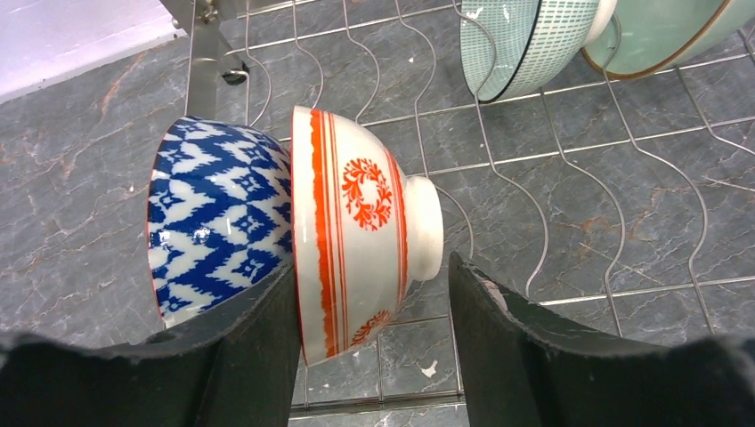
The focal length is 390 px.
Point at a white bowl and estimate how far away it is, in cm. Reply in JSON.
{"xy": [368, 217], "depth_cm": 13.2}
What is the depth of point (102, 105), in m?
0.36
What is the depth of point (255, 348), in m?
0.08
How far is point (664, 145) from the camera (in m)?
0.25
